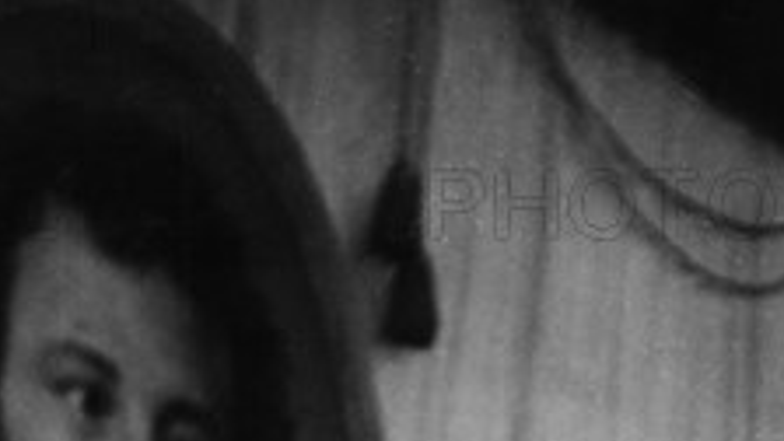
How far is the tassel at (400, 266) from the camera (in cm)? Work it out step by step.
Edges: (397, 157), (425, 352)
Actual size: about 29.6 cm
Apparent size = sqrt((425 - 397)^2 + (352 - 157)^2) = 197 px
Focal length: about 3180 px
Depth = focal length * actual size / apparent size = 3180 * 29.6 / 197 = 477.8 cm
